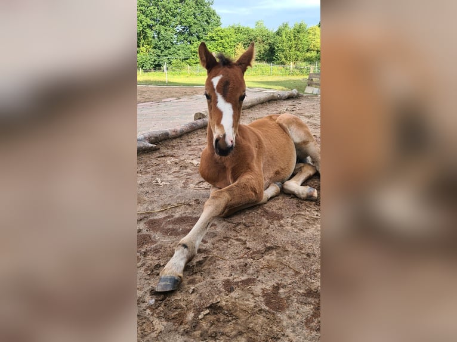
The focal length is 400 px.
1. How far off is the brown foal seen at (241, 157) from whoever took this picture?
It's 177.6 cm away.
